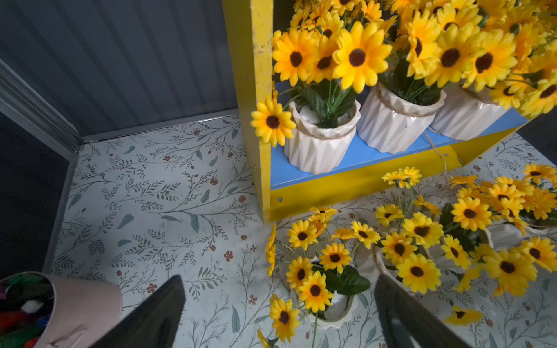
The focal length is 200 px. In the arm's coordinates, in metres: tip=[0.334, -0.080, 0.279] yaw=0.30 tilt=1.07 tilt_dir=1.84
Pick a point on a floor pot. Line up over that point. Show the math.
Floor pot: pixel (338, 313)
Spot straight below the gripper: (272, 301)
Error right in the picture ≈ 0.090 m
Error up in the picture ≈ -0.010 m
Picture right, in the arm's axes = (cos(yaw), sin(yaw)) = (cos(0.30), sin(0.30)) = (0.955, 0.296)
Picture up, in the arm's axes = (-sin(yaw), cos(yaw)) = (-0.296, 0.955)
Move = error right * picture right + error up * picture up = 0.090 * (0.955, 0.296) + (-0.010) * (-0.296, 0.955) = (0.089, 0.017) m
Target = tip + move = (0.334, -0.080) + (0.089, 0.017) = (0.423, -0.063) m
Distance to move = sqrt(0.089^2 + 0.017^2) = 0.091 m
Lined up already (within 0.02 m)? 0.091 >= 0.02, so no
